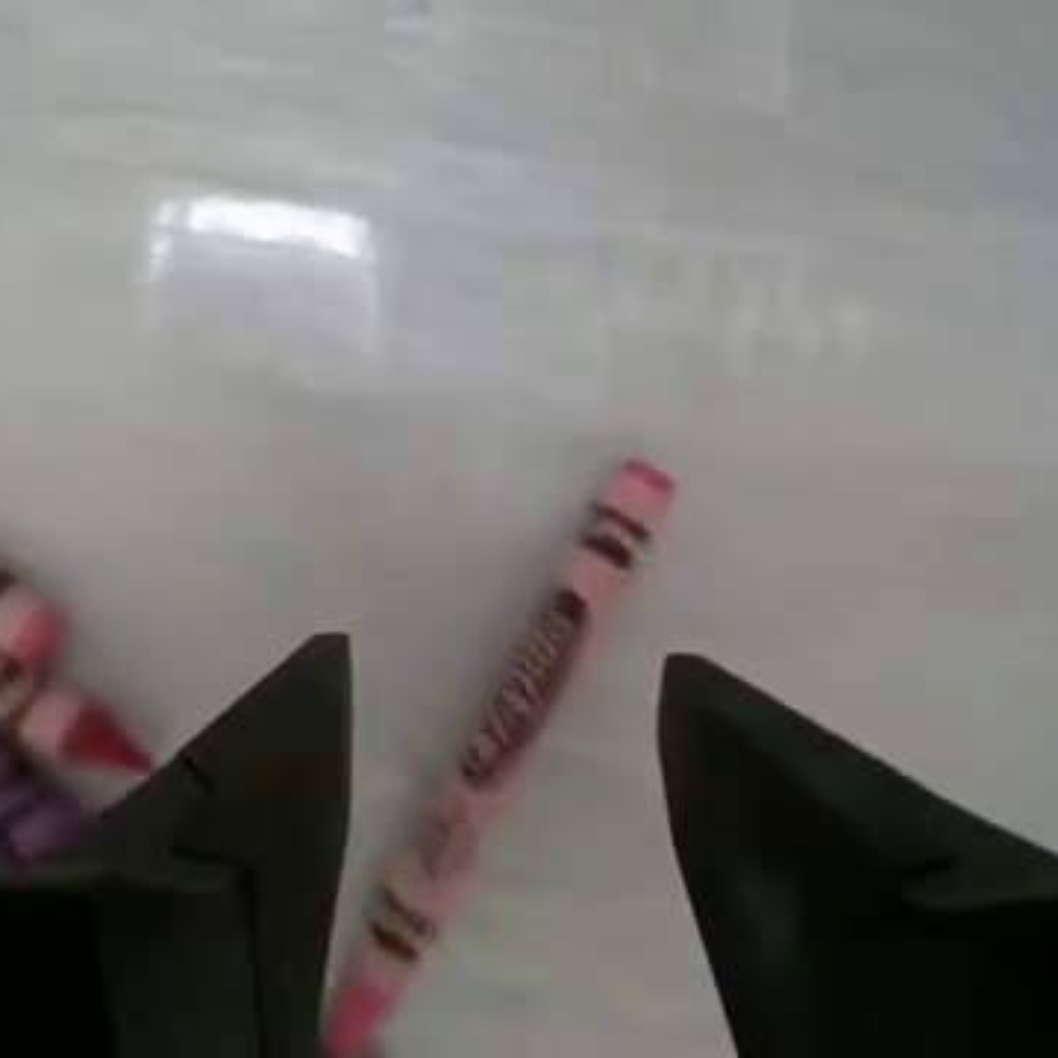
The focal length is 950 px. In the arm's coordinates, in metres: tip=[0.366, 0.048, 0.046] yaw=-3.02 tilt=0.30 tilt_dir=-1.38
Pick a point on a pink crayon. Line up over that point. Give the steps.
Pink crayon: pixel (504, 706)
Where the gripper would land: (490, 651)
Offset right in the picture ~ 0.001 m
Offset up in the picture ~ -0.007 m
Picture right, in the arm's axes = (cos(yaw), sin(yaw)) = (cos(-3.02), sin(-3.02)) = (-0.993, -0.121)
Picture up, in the arm's axes = (-sin(yaw), cos(yaw)) = (0.121, -0.993)
Move = offset right * picture right + offset up * picture up = 0.001 * (-0.993, -0.121) + (-0.007) * (0.121, -0.993) = (-0.002, 0.007) m
Target = tip + move = (0.366, 0.048) + (-0.002, 0.007) = (0.364, 0.055) m
Length of the move = sqrt((-0.002)**2 + 0.007**2) = 0.007 m
Lined up already (within 0.02 m)? 0.007 < 0.02, so yes
